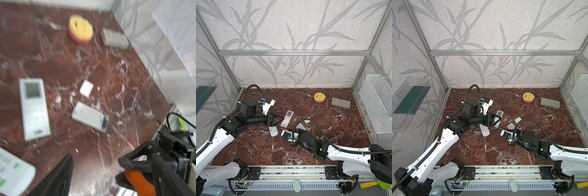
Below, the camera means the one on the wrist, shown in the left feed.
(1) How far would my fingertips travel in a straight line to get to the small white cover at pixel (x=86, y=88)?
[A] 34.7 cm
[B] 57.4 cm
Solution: [A] 34.7 cm
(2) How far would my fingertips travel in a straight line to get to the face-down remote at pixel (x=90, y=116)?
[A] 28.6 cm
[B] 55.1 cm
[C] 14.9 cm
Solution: [A] 28.6 cm
